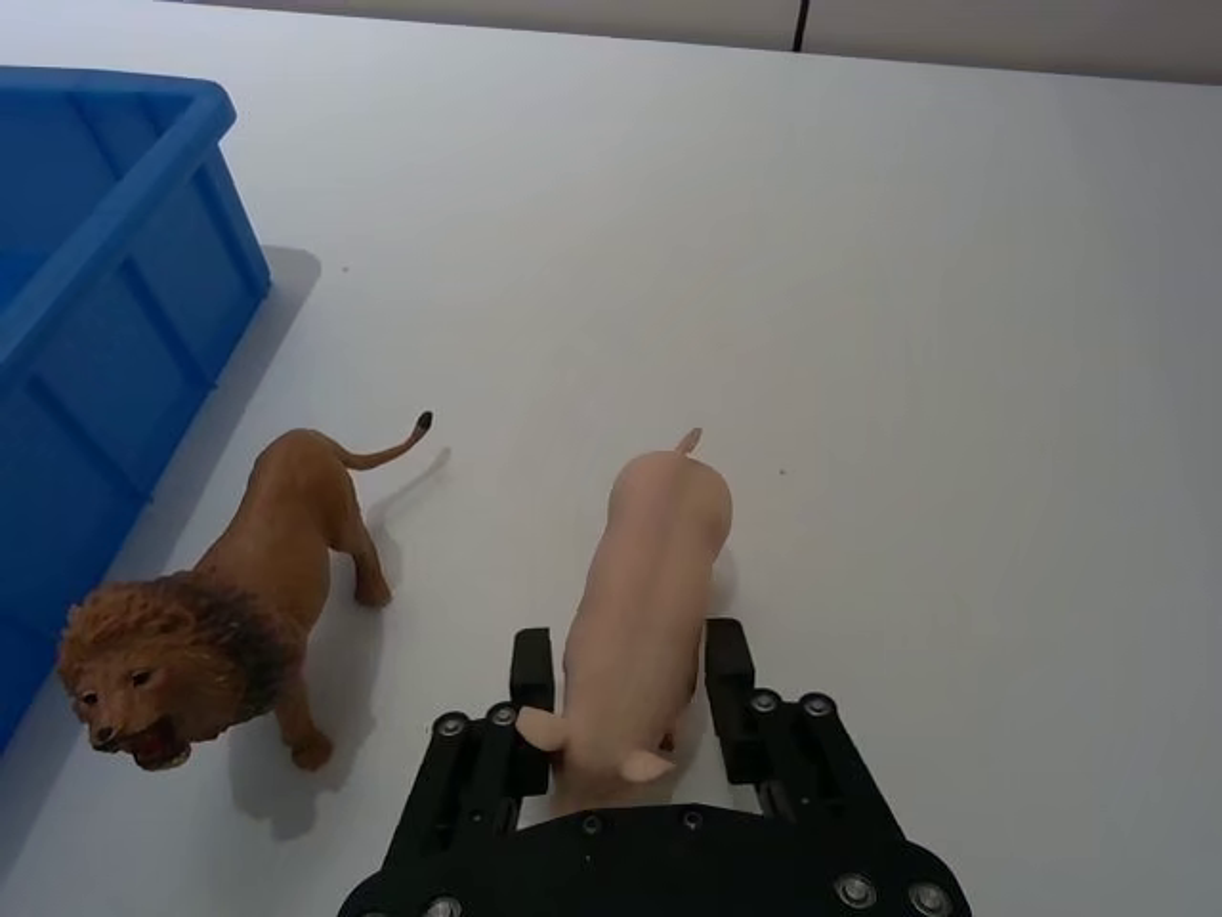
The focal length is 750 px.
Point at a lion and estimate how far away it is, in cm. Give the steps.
Location: (258, 583)
Edge pixels: (168, 768), (297, 429)
Size in pixels = sqrt((297 - 168)^2 + (768 - 429)^2) = 363 px
Real size ≈ 7.9 cm
Distance from the camera = focal length * real size / size in pixels = 750 * 7.9 / 363 = 16.3 cm
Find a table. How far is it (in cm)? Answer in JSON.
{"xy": [955, 344], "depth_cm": 27.0}
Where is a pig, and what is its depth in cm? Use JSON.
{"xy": [653, 545], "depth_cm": 17.2}
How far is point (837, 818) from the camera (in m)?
0.121
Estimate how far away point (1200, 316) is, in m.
0.278
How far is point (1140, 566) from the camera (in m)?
0.217
